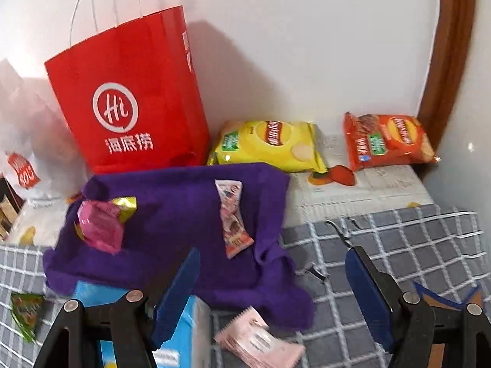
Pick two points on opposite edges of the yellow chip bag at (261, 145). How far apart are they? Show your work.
Physical span ≈ 16.1 cm
Endpoints: (217, 144), (315, 147)
Apparent span = √((315 - 217)² + (147 - 144)²) = 98 px
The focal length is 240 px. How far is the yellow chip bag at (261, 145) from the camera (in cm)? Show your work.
Depth = focal length · physical span / apparent span = 240 · 16.1 / 98 = 39.4 cm
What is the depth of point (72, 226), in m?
0.276
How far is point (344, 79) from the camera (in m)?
0.397
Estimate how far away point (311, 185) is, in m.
0.371
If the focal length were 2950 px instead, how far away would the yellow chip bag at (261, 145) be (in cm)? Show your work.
Depth = focal length · physical span / apparent span = 2950 · 16.1 / 98 = 484.6 cm
